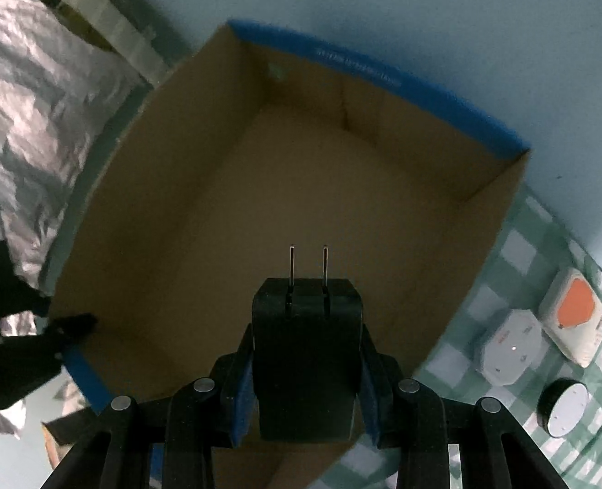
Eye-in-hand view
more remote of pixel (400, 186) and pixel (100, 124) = pixel (100, 124)
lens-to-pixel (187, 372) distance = 25cm
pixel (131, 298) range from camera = 26cm
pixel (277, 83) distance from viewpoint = 24cm
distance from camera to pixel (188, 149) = 23cm
